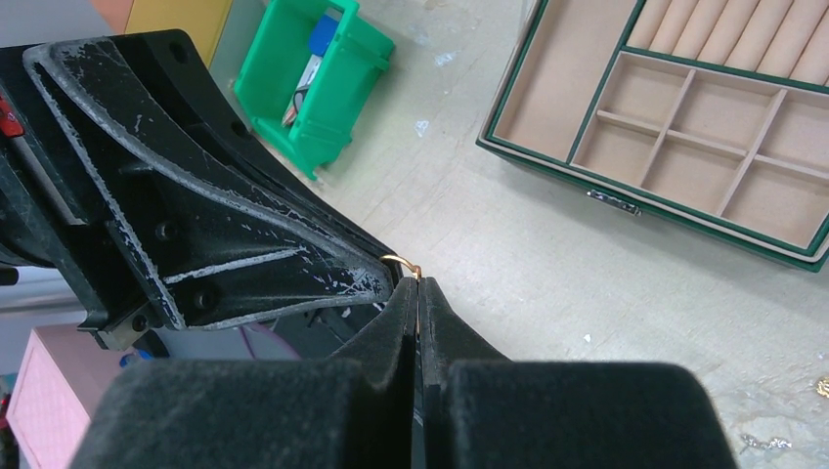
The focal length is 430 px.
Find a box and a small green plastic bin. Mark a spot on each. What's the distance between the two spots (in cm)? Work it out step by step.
Box: at (686, 137), depth: about 26.7 cm
Small green plastic bin: at (312, 141), depth: about 43.6 cm
Offset across the image: about 28.3 cm
Depth offset = 43.6 - 26.7 = 16.9 cm
Total distance = sqrt(offset across the image^2 + depth offset^2) = sqrt(28.3^2 + 16.9^2) = 33.0 cm
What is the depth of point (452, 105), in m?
0.414
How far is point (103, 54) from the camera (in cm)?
12.4
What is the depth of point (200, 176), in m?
0.133
